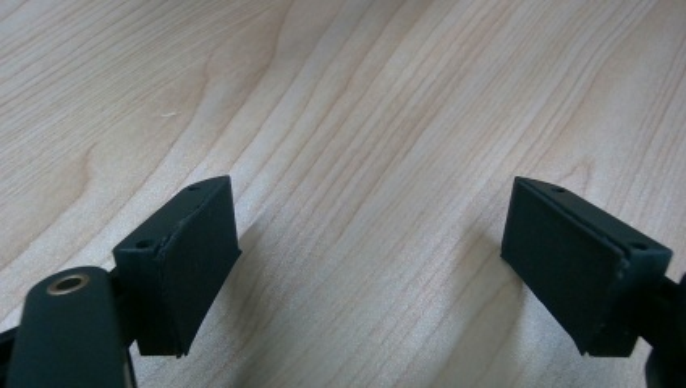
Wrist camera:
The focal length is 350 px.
[request] Let me know the depth of the spot at (x=151, y=340). Reply in plain English.
[reply] It's about 6.6 centimetres away.
[request] In the actual world, the spot at (x=151, y=340) is how far from the spot at (x=573, y=167)? Reply in plain English.
[reply] Estimated: 12.7 centimetres.
[request] For this image, determine the depth of the spot at (x=573, y=167). Reply in plain English.
[reply] Depth: 11.4 centimetres.
[request] If you measured straight from the spot at (x=482, y=330) to the spot at (x=160, y=238) with a ruler, what would you get? Reply in plain English.
[reply] Around 8.0 centimetres.
[request] Which is farther out, the spot at (x=482, y=330) or the spot at (x=214, y=26)? Reply in plain English.
[reply] The more distant is the spot at (x=214, y=26).
[request] Estimate how far the spot at (x=50, y=33) lies from the spot at (x=214, y=26) in the physical scene. Reply in plain English.
[reply] Close to 6.5 centimetres.
[request] From where this photo was taken, how far away is the spot at (x=160, y=238)? Reply in plain English.
[reply] Around 6.3 centimetres.
[request] Farther one, the spot at (x=503, y=285) or the spot at (x=50, y=33)? Reply in plain English.
[reply] Farther: the spot at (x=50, y=33)
